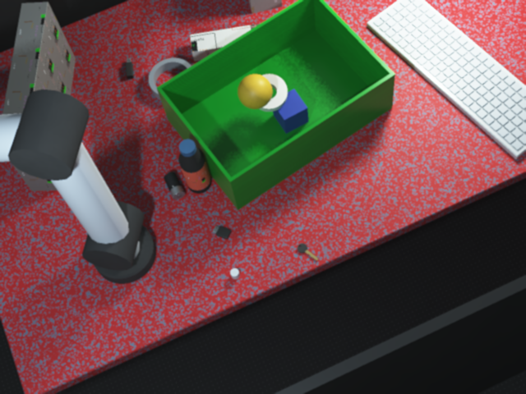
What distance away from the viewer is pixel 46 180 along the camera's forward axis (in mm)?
1678

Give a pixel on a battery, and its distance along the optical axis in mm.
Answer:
(174, 185), 1666 mm

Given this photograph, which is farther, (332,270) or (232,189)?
(332,270)

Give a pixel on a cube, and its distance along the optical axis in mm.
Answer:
(292,112), 1681 mm

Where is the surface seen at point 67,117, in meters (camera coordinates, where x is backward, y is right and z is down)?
(-1.211, -0.277, -0.112)

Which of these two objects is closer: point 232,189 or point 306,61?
point 232,189

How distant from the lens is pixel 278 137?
1.720m

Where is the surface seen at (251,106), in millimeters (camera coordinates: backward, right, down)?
(-1627, -21, -173)

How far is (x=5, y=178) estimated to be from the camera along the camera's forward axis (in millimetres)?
1739

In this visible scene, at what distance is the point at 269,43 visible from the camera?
1.767 m

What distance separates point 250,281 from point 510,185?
3.518 feet

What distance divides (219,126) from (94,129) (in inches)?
10.33

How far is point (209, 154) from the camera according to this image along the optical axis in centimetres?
158.1

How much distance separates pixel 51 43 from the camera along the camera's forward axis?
1701mm

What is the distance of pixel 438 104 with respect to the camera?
5.656ft

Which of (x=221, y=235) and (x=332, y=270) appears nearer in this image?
(x=221, y=235)

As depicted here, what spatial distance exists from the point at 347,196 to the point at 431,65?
339 mm

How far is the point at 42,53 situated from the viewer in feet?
5.402

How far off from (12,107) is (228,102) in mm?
435
